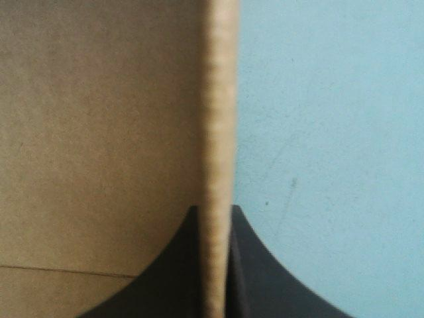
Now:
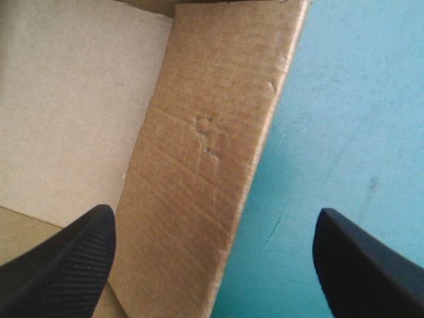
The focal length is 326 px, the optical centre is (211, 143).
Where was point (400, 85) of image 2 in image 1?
[307, 122]
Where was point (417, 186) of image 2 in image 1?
[320, 184]
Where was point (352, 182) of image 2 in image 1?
[281, 180]
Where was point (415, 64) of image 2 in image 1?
[315, 110]
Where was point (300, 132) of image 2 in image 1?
[248, 147]
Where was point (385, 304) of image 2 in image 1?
on the gripper
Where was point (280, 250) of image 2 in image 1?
hidden
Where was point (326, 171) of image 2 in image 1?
[264, 173]
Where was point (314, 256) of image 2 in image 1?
on the gripper
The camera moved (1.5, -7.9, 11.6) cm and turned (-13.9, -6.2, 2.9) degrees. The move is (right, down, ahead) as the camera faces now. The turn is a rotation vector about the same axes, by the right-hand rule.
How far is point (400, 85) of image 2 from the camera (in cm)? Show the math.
In image 1: (307, 122)
Lens distortion: small
Without the rotation = (307, 122) rotated by (13.9, 6.2, -2.9) degrees = (349, 31)
Shift in y = 31 − 85 = -54 px
Pixels from centre = 31 − 143 = -112 px
Depth = (focal length × move down − pixels from centre × move ahead) ÷ shift = (326 × (-7.9) − (-112) × 11.6) ÷ (-54) = (-2575.4 − (-1299.2)) ÷ (-54) = -1276.2 ÷ (-54) = 23.6 cm
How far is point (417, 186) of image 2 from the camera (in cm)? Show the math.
In image 1: (320, 184)
Lens distortion: small
Without the rotation = (320, 184) rotated by (13.9, 6.2, -2.9) degrees = (361, 98)
Shift in y = 98 − 186 = -88 px
Pixels from centre = 98 − 143 = -45 px
Depth = (focal length × move down − pixels from centre × move ahead) ÷ shift = (326 × (-7.9) − (-45) × 11.6) ÷ (-88) = (-2575.4 − (-522)) ÷ (-88) = -2053.4 ÷ (-88) = 23.3 cm
